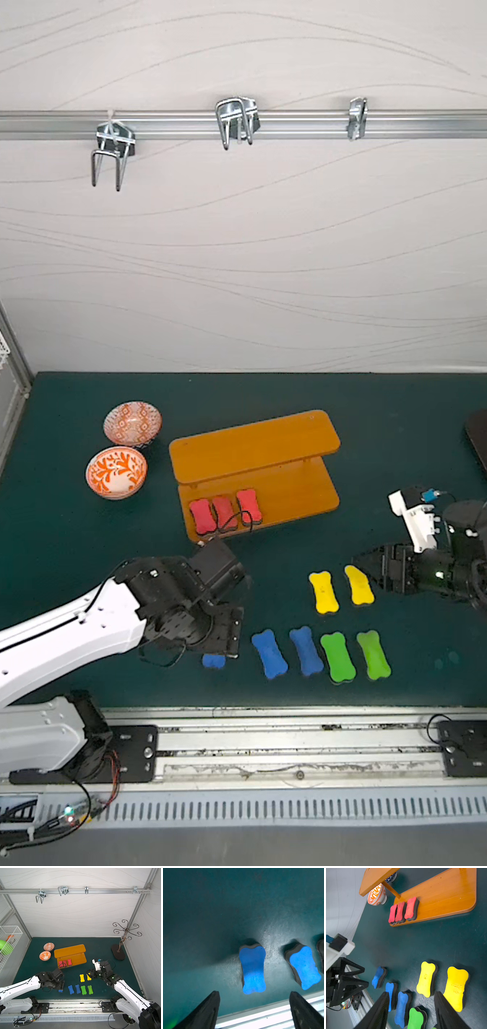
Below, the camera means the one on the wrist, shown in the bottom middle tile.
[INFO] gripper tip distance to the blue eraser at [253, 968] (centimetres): 4
